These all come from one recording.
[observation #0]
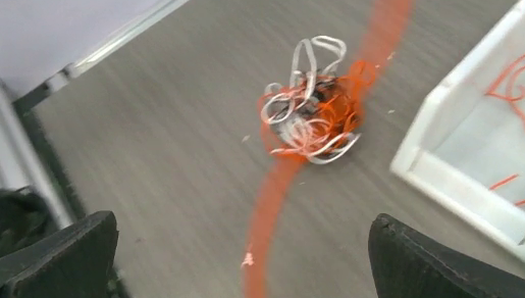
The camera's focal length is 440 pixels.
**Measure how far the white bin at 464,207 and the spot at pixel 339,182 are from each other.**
~4.1 in

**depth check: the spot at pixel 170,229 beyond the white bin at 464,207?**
yes

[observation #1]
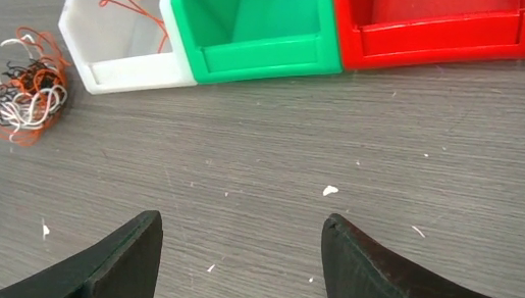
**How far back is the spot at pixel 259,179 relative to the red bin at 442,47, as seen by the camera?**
~2.3 in

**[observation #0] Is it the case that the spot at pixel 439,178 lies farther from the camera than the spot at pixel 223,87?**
no

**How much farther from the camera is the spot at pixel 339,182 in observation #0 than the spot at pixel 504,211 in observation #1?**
4.9 in

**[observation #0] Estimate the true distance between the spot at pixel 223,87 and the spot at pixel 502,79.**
~10.4 in

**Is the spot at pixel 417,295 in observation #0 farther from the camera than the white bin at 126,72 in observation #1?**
no

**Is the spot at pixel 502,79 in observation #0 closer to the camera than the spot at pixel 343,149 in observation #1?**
no

